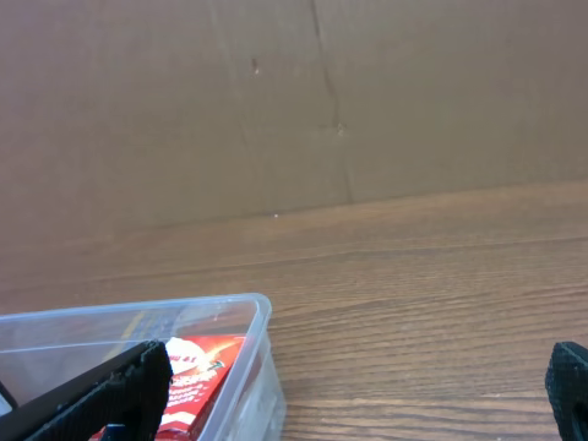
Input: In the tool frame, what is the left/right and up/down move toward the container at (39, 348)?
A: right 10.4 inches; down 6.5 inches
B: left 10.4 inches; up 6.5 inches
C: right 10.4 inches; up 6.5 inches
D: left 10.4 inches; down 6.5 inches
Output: D
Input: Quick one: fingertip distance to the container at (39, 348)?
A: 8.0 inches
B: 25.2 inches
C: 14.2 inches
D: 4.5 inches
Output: C
